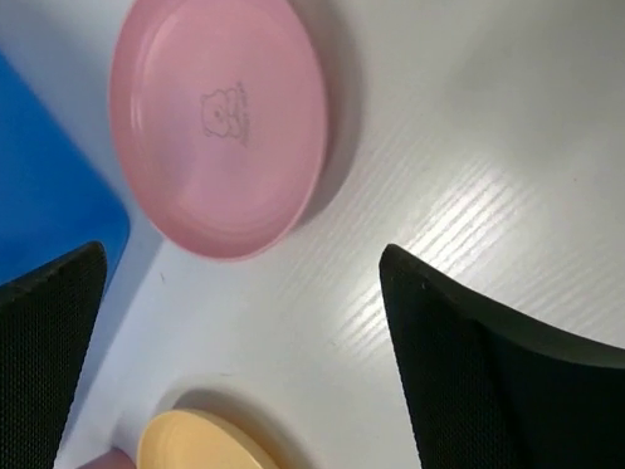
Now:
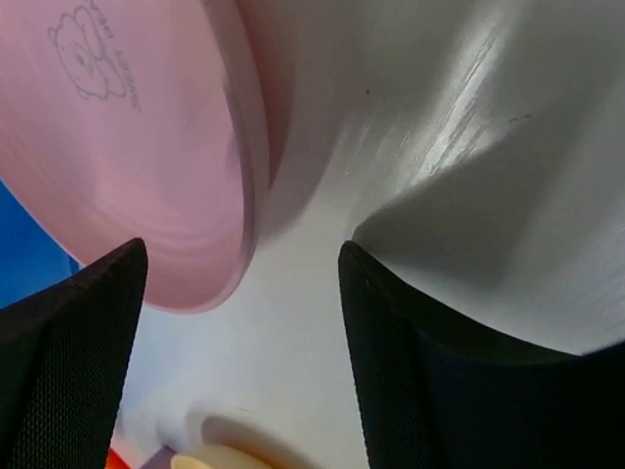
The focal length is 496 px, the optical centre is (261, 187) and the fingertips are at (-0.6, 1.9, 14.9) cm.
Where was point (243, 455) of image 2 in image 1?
[216, 416]
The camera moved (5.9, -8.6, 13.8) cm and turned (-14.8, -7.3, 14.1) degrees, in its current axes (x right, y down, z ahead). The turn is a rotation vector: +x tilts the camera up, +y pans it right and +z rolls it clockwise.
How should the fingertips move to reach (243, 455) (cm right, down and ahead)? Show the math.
Same point in image 1: (216, 416)
Lens distortion: small
Corrected for the turn = (216, 416) rotated by (14.8, 7.3, -14.1) degrees = (318, 272)
Parallax in y = 272 − 455 = -183 px
Pixels from centre = 272 − 187 = 85 px
Depth = (focal length × move down − pixels from centre × move ahead) / parallax = (496 × (-8.6) − 85 × 13.8) / (-183) = (-4265.6 − 1173) / (-183) = -5438.6 / (-183) = 29.7 cm
Right of the camera ≈ -1.1 cm
Down from the camera ≈ 16.3 cm
From the fingertips = (right, down, depth) − fingertips = (-1.1, 16.3, 29.7) − (-0.6, 1.9, 14.9) = (-0.5, 14.4, 14.8) cm
Between the fingers? no
